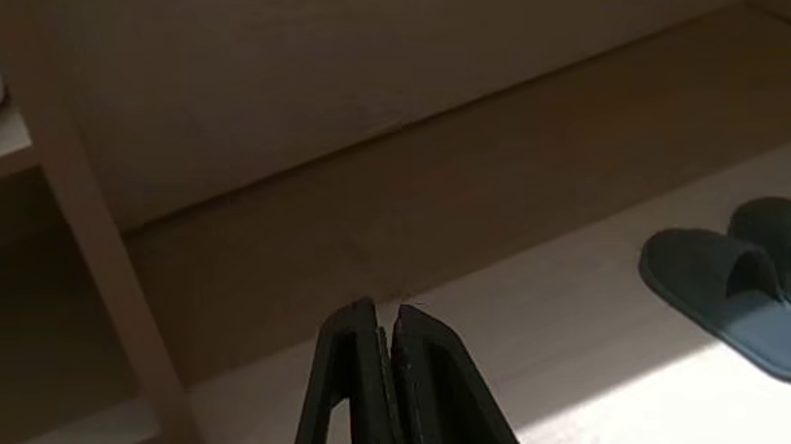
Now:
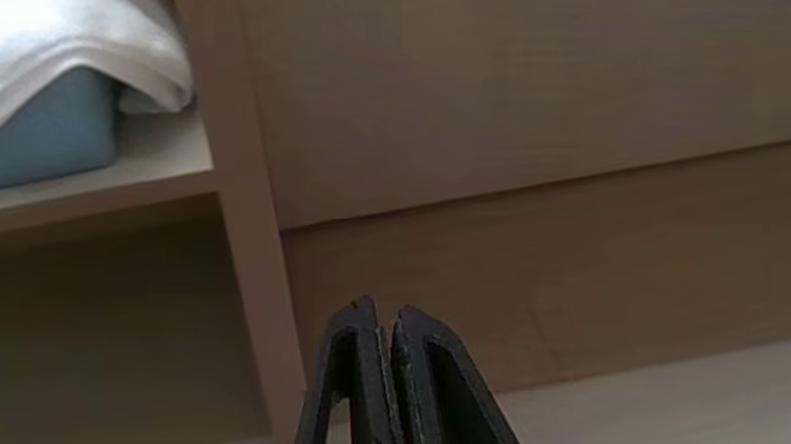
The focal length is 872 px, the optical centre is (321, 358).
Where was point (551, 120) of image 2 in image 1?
[340, 88]
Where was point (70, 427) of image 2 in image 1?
out of view
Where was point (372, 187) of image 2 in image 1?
[196, 176]
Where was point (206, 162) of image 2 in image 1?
[25, 140]
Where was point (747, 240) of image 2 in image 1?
[525, 159]
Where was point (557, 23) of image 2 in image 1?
[325, 2]
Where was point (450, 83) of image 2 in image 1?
[244, 70]
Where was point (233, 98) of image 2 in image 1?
[36, 79]
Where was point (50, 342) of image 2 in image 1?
out of view
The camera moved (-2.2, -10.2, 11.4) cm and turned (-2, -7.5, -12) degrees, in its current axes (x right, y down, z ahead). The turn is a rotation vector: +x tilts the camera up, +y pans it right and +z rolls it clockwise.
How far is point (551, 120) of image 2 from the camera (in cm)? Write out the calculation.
Match in image 1: (340, 88)
Lens distortion: small
Corrected for the turn = (340, 88) rotated by (2, 7.5, 12) degrees = (516, 72)
Parallax in y = 72 - 120 = -48 px
Pixels from centre = 72 - 358 = -286 px
Depth = (focal length * move down - pixels from centre * move ahead) / parallax = (872 * (-10.2) - (-286) * 11.4) / (-48) = (-8894.4 - (-3260.4)) / (-48) = -5634 / (-48) = 117.4 cm
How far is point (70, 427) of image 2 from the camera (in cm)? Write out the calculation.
Match in image 1: out of view, so can't triangulate
Depth: about 92.8 cm
